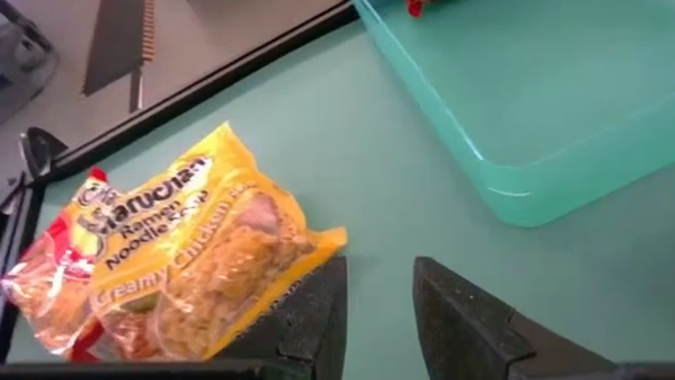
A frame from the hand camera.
the yellow creamy chicken packet at pixel (174, 256) distance to camera (inches) = 9.2
farther one between the spot at pixel (273, 212) and the spot at pixel (50, 239) = spot at pixel (50, 239)
real distance the spot at pixel (298, 138) to the yellow creamy chicken packet at pixel (174, 256) (inches) = 5.2
distance from camera to the spot at pixel (144, 366) (inches) = 1.4
depth of the spot at pixel (539, 371) (inches) = 2.1
the spot at pixel (159, 70) depth (from camera) (inches) = 92.9
sensor-to-spot at pixel (298, 138) distance (inches) = 12.7
